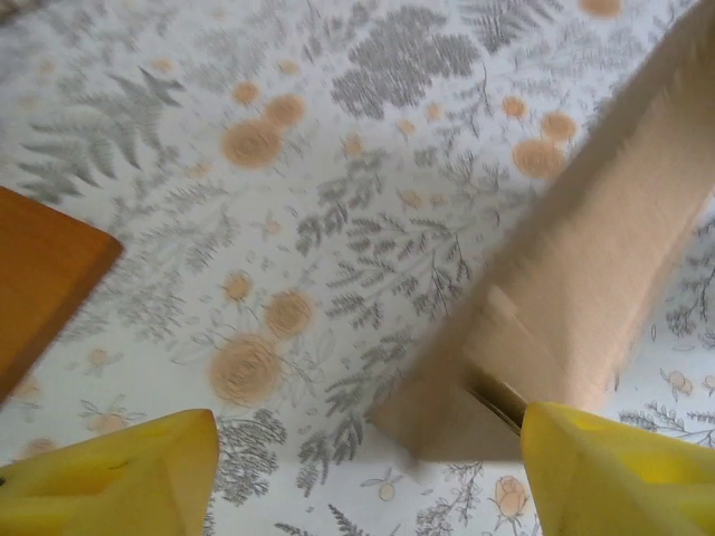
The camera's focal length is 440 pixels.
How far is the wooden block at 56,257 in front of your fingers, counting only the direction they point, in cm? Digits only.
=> 17.3
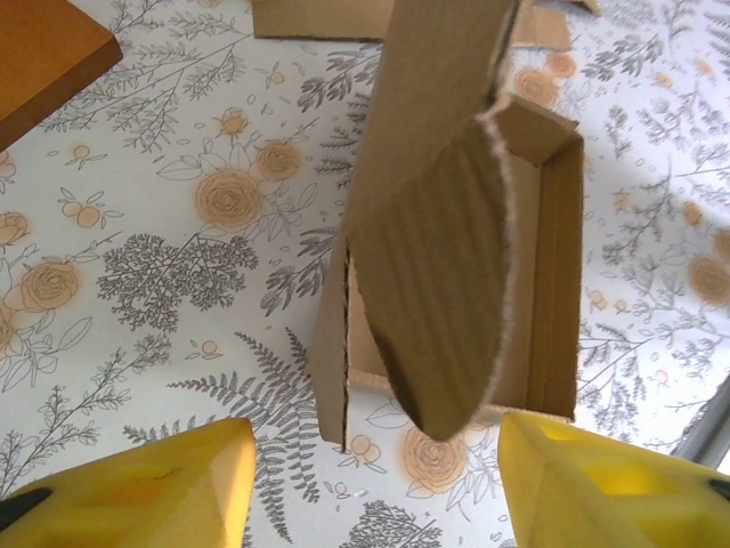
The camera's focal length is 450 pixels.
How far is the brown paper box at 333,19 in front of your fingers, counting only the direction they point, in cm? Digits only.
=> 30.3
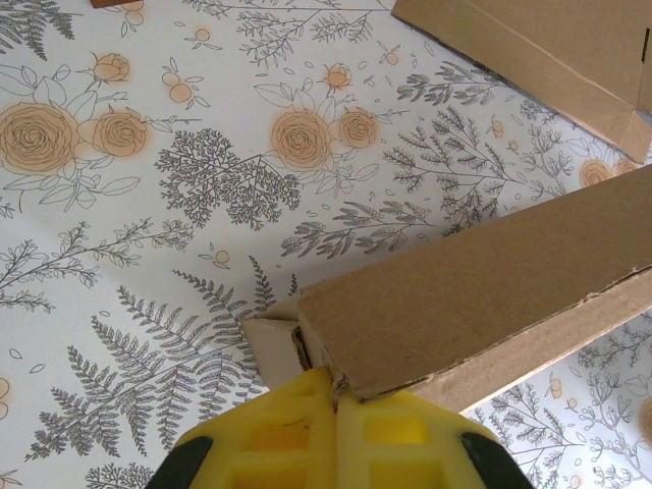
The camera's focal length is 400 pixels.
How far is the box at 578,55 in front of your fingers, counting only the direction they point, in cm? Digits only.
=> 30.2
